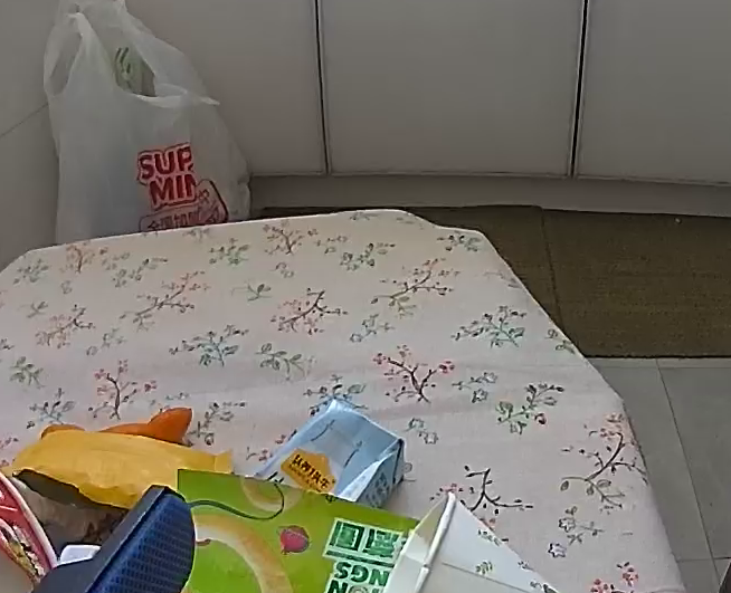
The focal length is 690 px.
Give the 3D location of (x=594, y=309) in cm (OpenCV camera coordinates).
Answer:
(32.0, 1.9, 93.2)

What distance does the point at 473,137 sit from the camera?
109.0 centimetres

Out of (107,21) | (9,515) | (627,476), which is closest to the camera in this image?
(9,515)

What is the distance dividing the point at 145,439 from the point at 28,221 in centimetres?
72.2

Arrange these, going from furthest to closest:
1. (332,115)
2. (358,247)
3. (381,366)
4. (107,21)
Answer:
(332,115) > (107,21) > (358,247) > (381,366)

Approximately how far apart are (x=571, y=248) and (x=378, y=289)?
0.620 m

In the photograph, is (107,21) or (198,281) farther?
(107,21)

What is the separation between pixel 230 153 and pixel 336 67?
0.215 m

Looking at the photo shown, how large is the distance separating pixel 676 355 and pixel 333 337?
1.801ft

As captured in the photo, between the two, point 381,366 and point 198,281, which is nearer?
point 381,366

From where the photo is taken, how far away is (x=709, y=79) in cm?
96.5

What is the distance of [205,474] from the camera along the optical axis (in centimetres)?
30.3

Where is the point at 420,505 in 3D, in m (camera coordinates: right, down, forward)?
(0.028, 0.114, 0.364)

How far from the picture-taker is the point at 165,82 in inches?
38.19

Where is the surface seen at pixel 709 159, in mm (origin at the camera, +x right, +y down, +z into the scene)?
(572, -236, 1043)

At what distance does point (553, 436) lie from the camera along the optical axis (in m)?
0.397

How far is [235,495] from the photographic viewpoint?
30.2cm

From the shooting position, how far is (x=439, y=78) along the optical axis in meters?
1.041

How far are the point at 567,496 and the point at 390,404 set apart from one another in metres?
0.126

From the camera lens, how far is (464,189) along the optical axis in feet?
3.808

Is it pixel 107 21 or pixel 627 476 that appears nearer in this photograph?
pixel 627 476

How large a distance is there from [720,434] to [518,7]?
67.5cm

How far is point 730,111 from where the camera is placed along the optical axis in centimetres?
98.6
